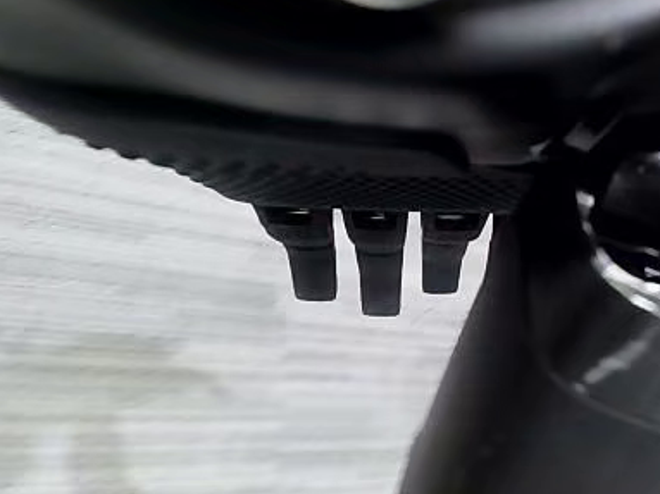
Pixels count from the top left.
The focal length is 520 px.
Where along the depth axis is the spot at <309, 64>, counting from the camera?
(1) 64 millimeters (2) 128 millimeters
(1)

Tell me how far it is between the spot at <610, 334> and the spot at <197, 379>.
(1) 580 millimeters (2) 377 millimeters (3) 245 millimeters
(1)

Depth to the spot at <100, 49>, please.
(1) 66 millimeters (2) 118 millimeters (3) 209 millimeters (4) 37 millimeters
(1)

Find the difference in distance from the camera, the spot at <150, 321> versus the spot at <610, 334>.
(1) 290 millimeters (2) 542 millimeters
(2)

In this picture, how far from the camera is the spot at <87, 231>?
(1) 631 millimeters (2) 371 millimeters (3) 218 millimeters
(1)

